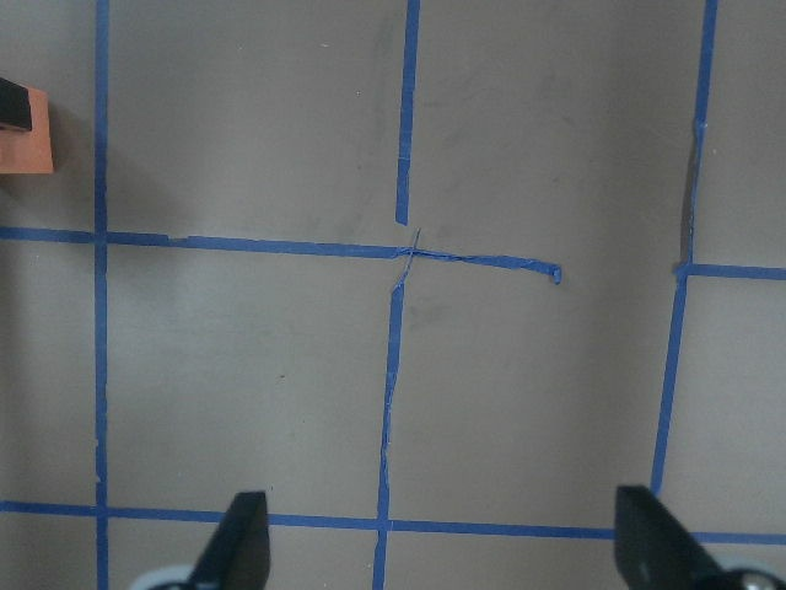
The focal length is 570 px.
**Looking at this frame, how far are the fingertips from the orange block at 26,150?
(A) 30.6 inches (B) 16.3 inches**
B

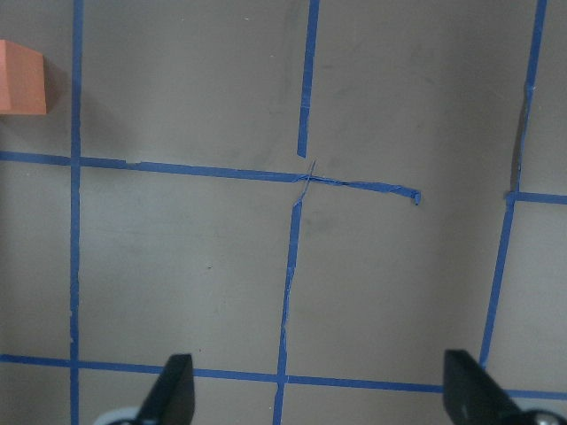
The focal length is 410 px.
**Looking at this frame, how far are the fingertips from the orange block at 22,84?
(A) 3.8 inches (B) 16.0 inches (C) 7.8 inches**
B

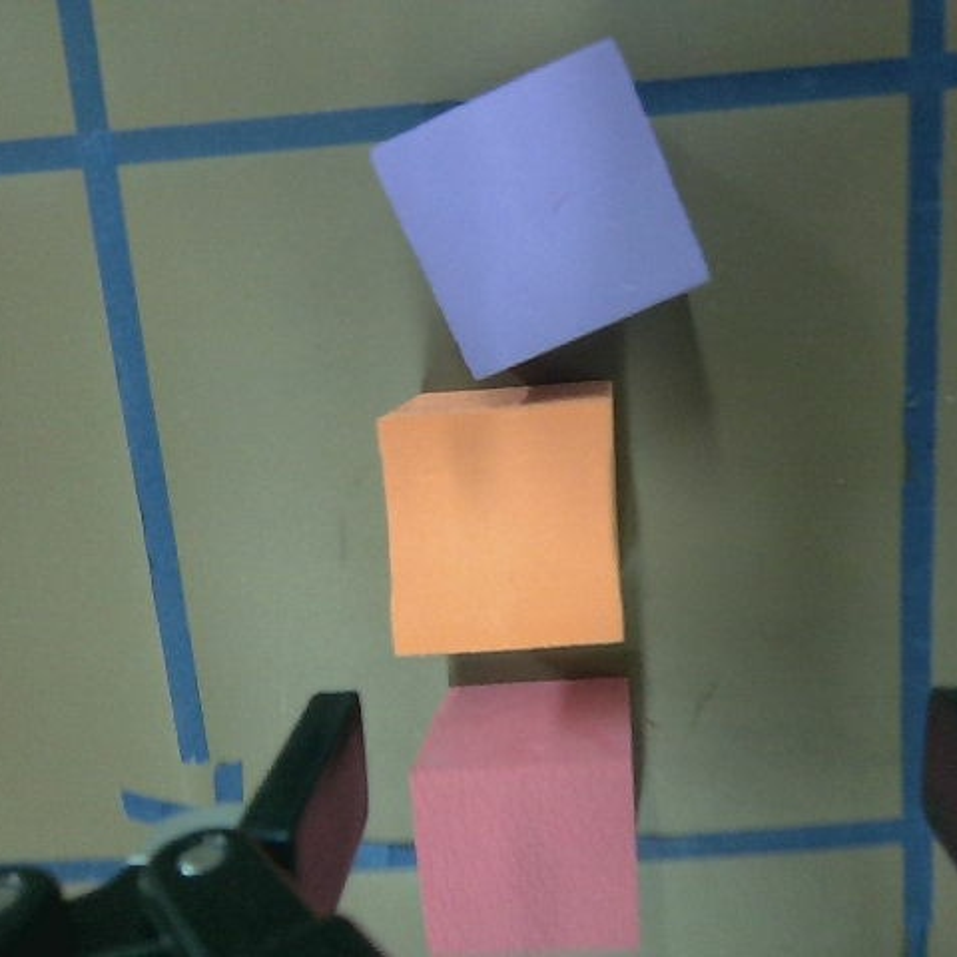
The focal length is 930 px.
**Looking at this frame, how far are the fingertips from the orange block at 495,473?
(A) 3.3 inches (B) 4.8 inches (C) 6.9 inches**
A

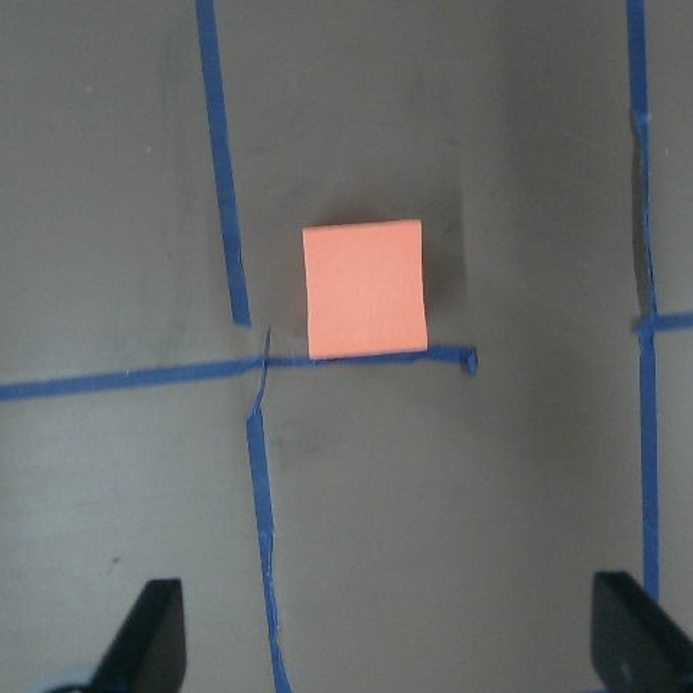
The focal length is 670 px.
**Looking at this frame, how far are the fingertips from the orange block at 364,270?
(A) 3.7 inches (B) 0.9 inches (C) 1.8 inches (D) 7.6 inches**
D

